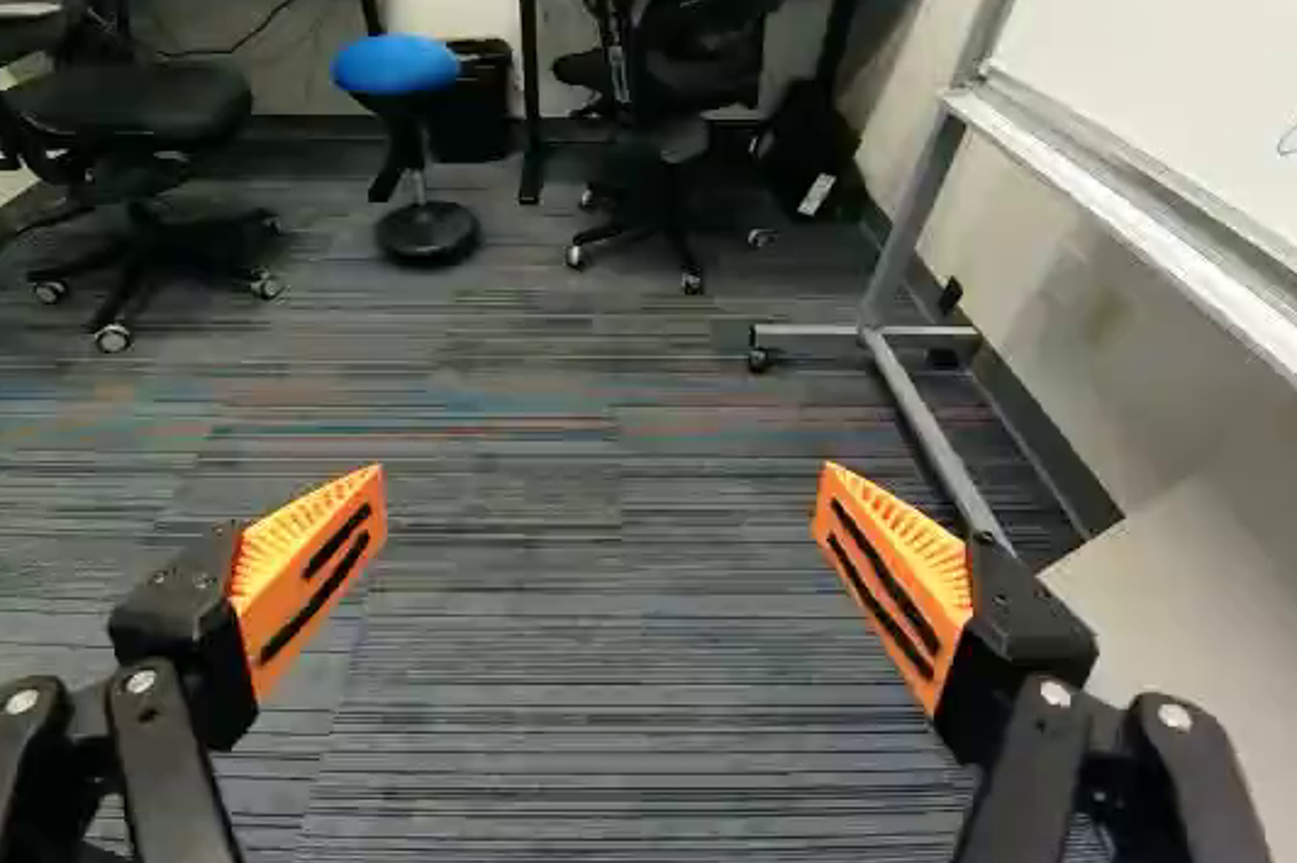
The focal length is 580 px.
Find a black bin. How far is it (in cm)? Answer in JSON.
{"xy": [469, 118], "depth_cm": 227.5}
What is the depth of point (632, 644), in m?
0.97
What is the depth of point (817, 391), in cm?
142.0
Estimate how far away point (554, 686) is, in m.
0.92
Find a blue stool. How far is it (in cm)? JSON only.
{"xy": [393, 74], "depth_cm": 142.6}
